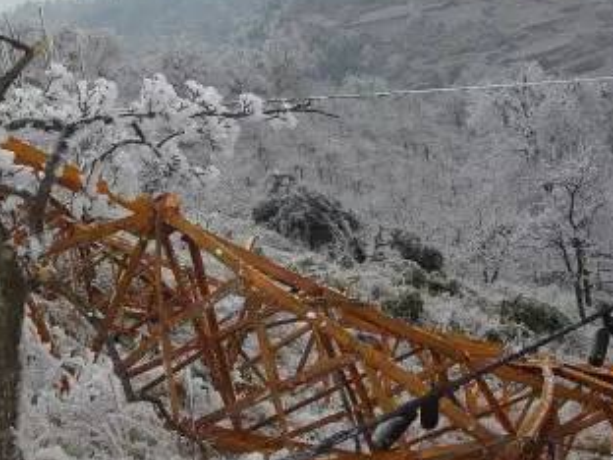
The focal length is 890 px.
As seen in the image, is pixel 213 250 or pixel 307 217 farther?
pixel 307 217

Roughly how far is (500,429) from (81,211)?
4651 mm

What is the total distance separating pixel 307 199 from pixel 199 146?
2469 cm

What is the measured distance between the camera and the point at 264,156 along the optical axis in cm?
7925

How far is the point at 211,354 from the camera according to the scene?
5376 mm

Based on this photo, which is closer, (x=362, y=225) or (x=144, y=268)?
(x=144, y=268)

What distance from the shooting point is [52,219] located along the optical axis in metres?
5.85

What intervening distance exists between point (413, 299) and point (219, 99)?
1521 centimetres

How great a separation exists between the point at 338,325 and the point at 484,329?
15017 mm

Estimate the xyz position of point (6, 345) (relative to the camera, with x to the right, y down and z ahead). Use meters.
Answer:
(-1.28, 0.49, 3.70)

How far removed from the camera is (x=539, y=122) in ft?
181

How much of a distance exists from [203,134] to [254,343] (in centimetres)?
746

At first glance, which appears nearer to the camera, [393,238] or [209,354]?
[209,354]

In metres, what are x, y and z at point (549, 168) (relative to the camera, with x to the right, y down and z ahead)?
(11.86, -3.06, 45.60)

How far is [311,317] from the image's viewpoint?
5135mm

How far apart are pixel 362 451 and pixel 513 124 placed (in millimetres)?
51714

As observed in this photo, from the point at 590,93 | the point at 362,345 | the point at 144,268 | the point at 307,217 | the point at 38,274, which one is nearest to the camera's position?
the point at 38,274

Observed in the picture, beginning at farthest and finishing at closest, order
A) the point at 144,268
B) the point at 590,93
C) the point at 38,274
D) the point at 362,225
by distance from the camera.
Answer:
the point at 590,93, the point at 362,225, the point at 144,268, the point at 38,274

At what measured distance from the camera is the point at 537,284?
5218cm

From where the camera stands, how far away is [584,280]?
3964 centimetres

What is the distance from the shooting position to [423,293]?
21.3 m

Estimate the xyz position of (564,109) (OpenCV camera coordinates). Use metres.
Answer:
(15.99, -7.56, 57.79)

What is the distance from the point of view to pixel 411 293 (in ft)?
62.3
